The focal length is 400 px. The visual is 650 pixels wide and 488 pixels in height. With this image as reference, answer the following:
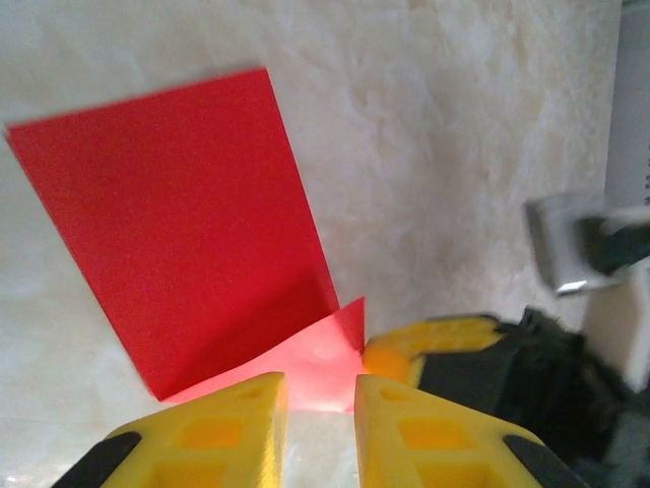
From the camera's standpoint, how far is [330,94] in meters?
0.200

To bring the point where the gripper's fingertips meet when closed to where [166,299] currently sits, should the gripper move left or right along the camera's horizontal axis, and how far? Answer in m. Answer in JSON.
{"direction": "left", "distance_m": 0.058}

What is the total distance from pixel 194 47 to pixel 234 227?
0.071 m

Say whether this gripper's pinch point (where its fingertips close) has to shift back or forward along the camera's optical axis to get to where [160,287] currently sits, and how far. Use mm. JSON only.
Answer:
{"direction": "forward", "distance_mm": 54}

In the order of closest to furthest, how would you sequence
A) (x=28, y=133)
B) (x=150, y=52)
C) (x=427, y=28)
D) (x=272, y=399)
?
1. (x=272, y=399)
2. (x=28, y=133)
3. (x=150, y=52)
4. (x=427, y=28)

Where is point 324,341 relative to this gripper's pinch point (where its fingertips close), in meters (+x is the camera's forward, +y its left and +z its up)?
(0.107, -0.002, -0.013)

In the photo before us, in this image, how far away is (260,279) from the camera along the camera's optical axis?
0.584 ft

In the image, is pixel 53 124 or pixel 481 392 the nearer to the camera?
pixel 53 124

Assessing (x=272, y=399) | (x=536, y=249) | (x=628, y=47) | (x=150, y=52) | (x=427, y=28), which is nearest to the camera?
(x=272, y=399)

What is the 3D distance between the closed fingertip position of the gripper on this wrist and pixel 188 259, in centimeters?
8.5

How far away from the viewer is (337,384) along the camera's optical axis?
20.7 centimetres

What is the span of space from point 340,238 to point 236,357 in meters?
0.080

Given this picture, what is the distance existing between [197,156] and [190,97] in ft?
0.072

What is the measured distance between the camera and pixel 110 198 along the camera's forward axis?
0.440 ft

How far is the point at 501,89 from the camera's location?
329 millimetres

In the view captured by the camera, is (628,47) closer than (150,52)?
No

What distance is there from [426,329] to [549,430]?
67mm

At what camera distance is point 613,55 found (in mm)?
563

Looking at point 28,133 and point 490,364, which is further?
point 490,364

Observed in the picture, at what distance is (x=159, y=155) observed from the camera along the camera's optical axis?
0.474ft

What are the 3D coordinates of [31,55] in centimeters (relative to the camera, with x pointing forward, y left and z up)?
(11.7, 8.5, 5.7)

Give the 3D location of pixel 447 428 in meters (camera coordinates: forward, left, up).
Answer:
(0.070, -0.023, -0.032)

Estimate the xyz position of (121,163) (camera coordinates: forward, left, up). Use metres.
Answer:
(0.136, 0.067, 0.029)

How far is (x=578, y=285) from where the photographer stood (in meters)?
0.152

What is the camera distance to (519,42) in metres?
0.347

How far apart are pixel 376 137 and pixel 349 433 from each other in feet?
0.552

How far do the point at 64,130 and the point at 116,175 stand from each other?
0.065ft
